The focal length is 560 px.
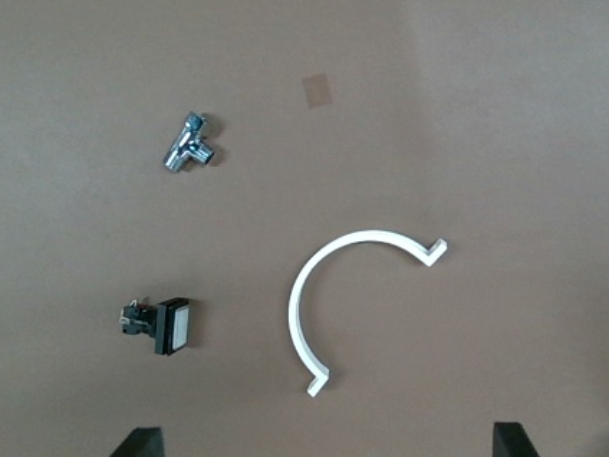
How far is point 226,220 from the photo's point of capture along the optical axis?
0.558 meters

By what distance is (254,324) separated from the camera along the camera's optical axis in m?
0.565

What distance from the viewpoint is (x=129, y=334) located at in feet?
1.855

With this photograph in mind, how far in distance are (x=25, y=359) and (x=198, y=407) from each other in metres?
0.182

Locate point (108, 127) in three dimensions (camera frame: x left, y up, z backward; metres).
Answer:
(0.188, 0.098, -0.562)

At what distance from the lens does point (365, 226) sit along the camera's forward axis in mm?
543

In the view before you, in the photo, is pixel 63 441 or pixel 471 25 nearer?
pixel 471 25

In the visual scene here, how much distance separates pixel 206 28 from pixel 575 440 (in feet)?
1.804

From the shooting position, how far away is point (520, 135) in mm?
517

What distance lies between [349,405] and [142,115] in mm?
352

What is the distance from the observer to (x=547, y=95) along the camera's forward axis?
0.510m

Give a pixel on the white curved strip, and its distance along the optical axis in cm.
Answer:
(312, 266), 54.1 cm

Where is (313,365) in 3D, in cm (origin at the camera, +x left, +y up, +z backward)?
(-1.0, -13.3, -54.1)

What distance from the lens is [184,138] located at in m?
0.539

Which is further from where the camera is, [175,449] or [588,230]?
[175,449]

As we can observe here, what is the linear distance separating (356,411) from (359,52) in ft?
1.166

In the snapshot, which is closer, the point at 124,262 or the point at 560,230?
the point at 560,230

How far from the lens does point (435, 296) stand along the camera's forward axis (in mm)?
542
